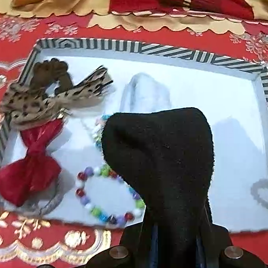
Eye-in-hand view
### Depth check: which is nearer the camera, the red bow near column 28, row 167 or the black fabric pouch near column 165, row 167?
black fabric pouch

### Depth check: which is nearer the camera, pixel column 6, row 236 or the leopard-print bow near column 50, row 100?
pixel column 6, row 236

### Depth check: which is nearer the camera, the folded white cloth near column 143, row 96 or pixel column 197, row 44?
folded white cloth near column 143, row 96

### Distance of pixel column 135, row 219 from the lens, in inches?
9.5

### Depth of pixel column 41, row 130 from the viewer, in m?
0.264

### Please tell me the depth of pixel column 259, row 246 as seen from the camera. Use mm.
232

